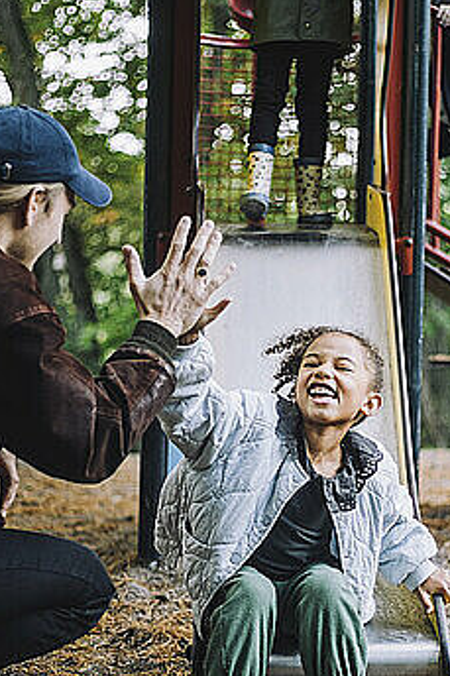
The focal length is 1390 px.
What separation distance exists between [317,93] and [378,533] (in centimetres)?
260

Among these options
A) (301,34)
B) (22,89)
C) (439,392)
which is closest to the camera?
(301,34)

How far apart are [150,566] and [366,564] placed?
9.36ft

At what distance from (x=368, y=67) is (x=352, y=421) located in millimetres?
3159

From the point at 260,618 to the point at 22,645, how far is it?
1.77 feet

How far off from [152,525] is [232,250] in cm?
178

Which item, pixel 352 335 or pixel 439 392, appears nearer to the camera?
pixel 352 335

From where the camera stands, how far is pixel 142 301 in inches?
112

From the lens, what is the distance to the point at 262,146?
5.43 metres

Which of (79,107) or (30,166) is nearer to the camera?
(30,166)

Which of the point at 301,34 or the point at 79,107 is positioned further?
the point at 79,107

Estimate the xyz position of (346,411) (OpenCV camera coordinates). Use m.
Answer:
(0.30, 0.18, 3.46)

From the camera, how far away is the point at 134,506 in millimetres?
8959

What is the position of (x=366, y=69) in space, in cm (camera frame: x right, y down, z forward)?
(64, -121, 628)

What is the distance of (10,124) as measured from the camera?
9.33 ft

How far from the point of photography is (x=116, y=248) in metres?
13.0

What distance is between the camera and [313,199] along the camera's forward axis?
5431mm

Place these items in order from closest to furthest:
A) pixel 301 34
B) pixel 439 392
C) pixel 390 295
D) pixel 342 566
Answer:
pixel 342 566 < pixel 390 295 < pixel 301 34 < pixel 439 392

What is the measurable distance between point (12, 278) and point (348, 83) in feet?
29.5

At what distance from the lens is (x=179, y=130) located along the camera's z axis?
5.56m

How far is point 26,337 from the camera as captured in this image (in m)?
2.59

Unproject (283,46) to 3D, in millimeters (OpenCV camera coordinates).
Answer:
(235, -1162, 5546)

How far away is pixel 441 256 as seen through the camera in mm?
5983
